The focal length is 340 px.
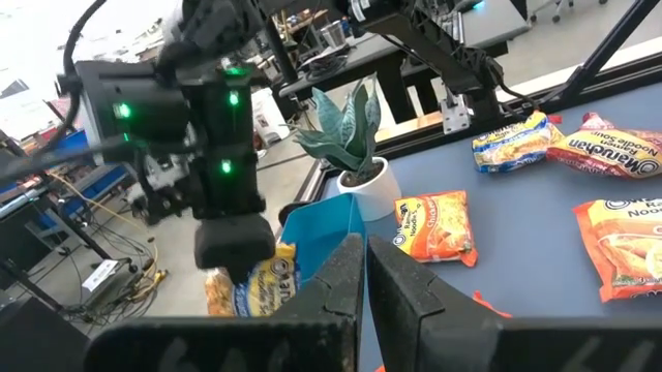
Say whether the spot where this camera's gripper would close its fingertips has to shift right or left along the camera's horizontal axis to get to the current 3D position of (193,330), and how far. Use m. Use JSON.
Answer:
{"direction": "left", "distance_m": 0.025}

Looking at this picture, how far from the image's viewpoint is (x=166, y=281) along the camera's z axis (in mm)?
2617

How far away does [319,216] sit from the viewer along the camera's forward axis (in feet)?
1.95

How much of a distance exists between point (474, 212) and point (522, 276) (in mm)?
132

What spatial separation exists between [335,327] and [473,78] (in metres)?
0.63

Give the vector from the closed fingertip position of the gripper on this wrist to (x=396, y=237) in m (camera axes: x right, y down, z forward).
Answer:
(0.078, 0.049, 0.363)

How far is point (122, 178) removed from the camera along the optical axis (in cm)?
448.6

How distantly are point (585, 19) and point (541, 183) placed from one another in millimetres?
3514

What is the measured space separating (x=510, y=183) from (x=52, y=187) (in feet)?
11.50

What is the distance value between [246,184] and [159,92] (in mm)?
106

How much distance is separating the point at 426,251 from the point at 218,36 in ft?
1.11

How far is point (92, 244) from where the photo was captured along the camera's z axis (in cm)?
320.3

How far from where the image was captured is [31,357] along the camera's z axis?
1799 mm

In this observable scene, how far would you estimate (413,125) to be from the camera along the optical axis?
80.5 centimetres

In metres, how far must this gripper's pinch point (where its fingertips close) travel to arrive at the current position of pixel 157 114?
0.21

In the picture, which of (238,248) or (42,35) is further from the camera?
(42,35)

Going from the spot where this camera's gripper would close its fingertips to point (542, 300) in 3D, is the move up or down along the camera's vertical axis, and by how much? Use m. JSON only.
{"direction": "down", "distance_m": 0.095}

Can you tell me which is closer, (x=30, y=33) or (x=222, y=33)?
(x=222, y=33)

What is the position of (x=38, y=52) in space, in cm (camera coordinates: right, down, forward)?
(-363.7, -169.0, 409.0)

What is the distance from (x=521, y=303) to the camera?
349 mm

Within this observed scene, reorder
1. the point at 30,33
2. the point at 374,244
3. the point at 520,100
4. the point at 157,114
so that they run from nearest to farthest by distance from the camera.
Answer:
the point at 374,244 → the point at 157,114 → the point at 520,100 → the point at 30,33

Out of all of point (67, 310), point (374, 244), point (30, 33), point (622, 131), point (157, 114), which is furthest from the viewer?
point (30, 33)

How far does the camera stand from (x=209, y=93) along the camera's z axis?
0.28 metres

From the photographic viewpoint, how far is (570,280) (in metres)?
0.34

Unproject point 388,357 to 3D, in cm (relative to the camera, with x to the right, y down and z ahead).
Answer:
(1.3, 4.0, 7.9)

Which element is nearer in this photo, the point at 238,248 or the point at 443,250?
the point at 238,248

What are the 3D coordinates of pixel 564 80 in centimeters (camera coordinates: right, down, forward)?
(46.3, -21.9, 66.6)
